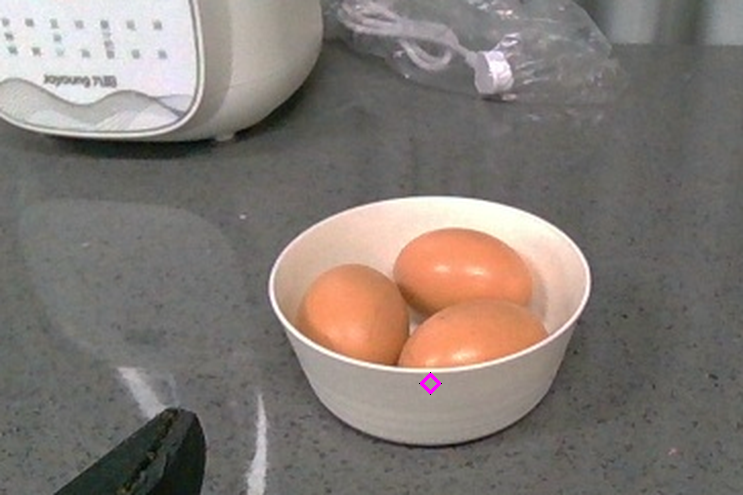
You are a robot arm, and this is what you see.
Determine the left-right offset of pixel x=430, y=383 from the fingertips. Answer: 0.6 inches to the left
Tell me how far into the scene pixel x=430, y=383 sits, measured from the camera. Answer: around 10.3 inches
